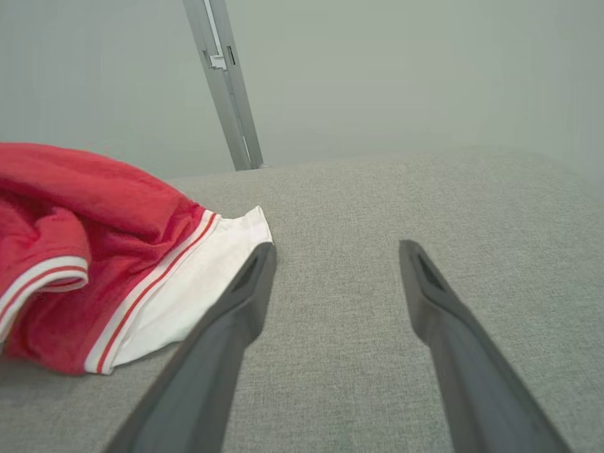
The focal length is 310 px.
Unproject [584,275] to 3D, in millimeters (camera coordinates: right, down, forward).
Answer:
(206, 36, 206)

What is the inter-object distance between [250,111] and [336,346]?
0.563m

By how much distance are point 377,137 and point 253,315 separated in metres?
0.633

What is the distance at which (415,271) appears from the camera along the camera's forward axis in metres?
0.090

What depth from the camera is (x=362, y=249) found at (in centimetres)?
25.5

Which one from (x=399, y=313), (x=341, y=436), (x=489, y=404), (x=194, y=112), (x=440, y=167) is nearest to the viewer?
(x=489, y=404)

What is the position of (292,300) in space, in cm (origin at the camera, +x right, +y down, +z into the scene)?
(-0.7, 5.3, 22.4)

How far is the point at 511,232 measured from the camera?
252mm

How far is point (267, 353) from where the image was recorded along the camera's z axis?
0.196m

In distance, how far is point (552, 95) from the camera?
572 millimetres

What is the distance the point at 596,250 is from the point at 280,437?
0.268m

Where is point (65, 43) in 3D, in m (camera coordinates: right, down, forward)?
(-0.436, -0.338, 0.579)

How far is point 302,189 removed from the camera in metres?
0.351

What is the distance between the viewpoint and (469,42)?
0.534 m

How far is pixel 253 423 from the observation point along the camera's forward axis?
6.55 inches

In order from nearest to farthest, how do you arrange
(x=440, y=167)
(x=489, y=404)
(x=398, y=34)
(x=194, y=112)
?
(x=489, y=404) < (x=440, y=167) < (x=398, y=34) < (x=194, y=112)

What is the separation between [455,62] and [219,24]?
1.442 feet

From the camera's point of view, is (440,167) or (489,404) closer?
(489,404)

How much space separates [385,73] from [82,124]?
2.065 ft

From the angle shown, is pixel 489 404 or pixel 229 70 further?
pixel 229 70

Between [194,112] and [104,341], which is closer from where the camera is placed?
[104,341]

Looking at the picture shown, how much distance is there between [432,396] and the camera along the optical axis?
0.529 feet

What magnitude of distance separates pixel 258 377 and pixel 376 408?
0.070m
